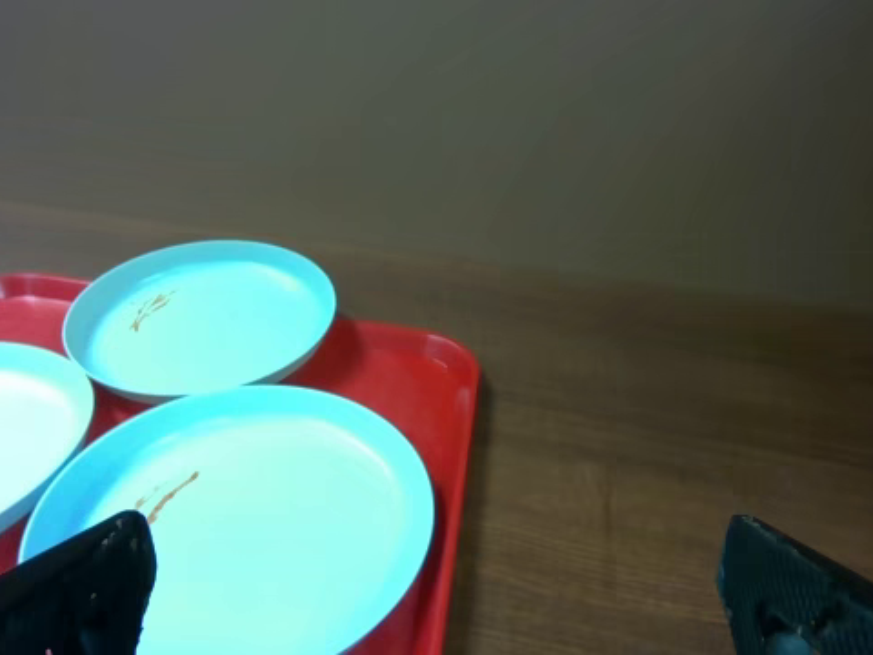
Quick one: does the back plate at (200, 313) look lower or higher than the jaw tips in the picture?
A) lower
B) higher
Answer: B)
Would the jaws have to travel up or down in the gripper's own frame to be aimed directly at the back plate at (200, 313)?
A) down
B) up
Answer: A)
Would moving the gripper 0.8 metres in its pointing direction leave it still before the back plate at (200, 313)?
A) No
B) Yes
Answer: A)
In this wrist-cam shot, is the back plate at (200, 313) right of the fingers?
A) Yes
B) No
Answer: B)
